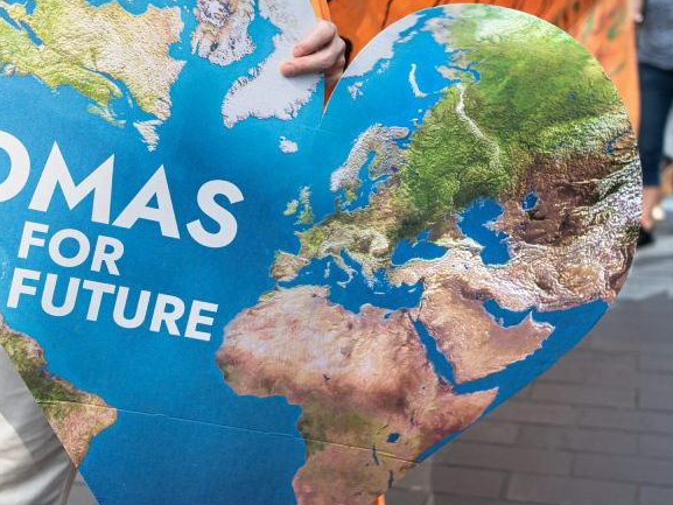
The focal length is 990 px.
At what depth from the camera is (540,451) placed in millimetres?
3500

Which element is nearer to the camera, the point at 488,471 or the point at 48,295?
the point at 48,295

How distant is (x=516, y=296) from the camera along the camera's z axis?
1.51 metres

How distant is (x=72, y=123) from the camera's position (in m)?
1.48

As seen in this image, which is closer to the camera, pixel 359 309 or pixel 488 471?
pixel 359 309

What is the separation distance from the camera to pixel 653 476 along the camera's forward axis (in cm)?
329

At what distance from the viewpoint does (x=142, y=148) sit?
1494 millimetres

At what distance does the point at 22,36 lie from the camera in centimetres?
146

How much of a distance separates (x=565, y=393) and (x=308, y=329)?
272 centimetres

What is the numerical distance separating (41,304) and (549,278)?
782mm

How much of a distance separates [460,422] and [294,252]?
380 mm

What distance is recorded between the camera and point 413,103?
58.4 inches

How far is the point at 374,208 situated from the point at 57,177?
0.48 metres

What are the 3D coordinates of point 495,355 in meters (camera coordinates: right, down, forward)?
(0.25, 0.16, 1.54)

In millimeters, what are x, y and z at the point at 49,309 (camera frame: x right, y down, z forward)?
(-443, 88, 1549)

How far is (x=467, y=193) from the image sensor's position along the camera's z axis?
57.9 inches

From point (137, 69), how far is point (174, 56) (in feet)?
0.19

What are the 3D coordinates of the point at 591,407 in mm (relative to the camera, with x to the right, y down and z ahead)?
(1000, 606, 3888)

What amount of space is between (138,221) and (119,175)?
74mm

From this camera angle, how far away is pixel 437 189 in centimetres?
148

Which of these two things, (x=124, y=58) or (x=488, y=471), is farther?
(x=488, y=471)
